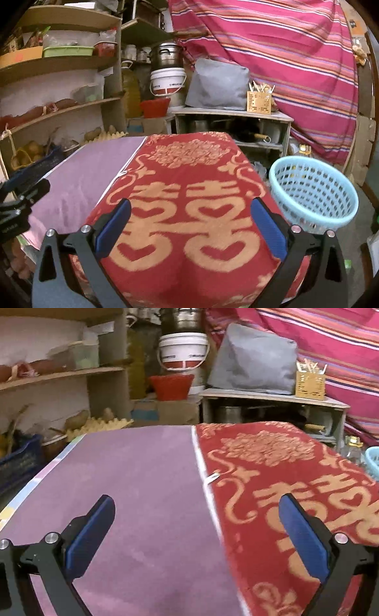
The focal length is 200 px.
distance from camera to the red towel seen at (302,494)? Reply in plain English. Depth: 28.0 cm.
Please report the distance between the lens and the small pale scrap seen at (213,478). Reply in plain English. I'd say 34.7 cm.
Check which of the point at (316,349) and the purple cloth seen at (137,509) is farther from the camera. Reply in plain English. The point at (316,349) is the more distant one.
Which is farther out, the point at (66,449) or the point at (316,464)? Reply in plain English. That's the point at (66,449).
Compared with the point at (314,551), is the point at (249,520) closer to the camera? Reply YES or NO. NO
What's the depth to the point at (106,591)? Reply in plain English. 15.5 cm, roughly.
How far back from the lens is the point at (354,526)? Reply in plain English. Roughly 19.5 cm from the viewpoint.
